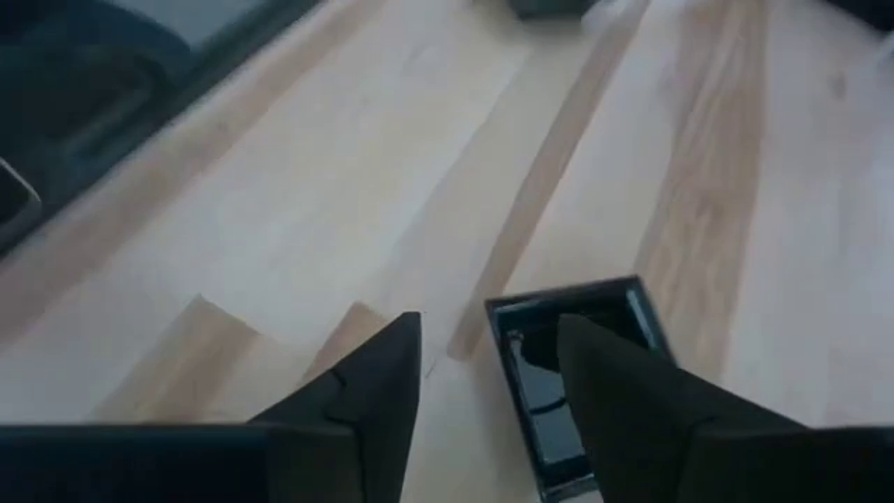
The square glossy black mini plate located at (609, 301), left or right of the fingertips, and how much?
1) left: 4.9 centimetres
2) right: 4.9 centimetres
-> 2
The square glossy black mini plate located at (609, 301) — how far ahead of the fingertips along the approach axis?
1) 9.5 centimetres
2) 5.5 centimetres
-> 2
